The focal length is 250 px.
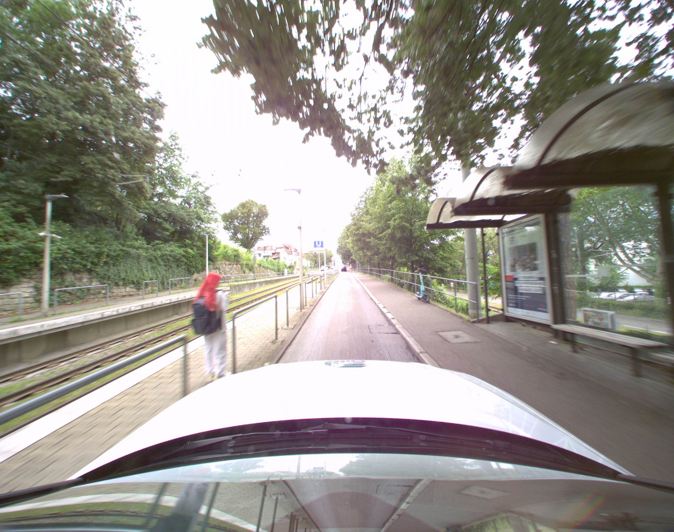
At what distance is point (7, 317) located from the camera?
9207 millimetres

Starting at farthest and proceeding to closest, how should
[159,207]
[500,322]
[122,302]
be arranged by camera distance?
1. [159,207]
2. [122,302]
3. [500,322]

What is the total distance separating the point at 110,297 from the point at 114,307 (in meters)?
3.72

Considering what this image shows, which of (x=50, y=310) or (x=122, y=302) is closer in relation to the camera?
(x=50, y=310)

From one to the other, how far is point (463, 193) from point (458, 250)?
78812mm

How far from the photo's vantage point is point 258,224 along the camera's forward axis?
46281mm

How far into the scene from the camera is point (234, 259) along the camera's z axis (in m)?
29.7

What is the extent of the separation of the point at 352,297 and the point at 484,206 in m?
8.28

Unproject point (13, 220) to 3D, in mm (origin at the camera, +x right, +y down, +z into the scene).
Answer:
(-13321, -1780, 10250)

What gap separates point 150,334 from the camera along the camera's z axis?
33.9 ft

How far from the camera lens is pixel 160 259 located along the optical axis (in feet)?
57.0

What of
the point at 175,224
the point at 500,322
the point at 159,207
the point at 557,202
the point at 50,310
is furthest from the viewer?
the point at 175,224

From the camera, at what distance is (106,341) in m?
9.37

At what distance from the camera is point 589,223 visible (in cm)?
2744

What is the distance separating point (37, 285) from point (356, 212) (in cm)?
1880

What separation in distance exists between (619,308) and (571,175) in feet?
127

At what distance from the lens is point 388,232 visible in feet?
43.6

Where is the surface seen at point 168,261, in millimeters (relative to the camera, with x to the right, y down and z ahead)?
(-12388, -239, 18028)

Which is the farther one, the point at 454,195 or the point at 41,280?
the point at 41,280

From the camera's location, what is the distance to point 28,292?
33.2ft

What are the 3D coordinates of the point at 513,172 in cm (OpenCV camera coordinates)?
(198, -105, 291)

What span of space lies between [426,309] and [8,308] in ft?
50.1

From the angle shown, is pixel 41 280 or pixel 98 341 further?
pixel 41 280
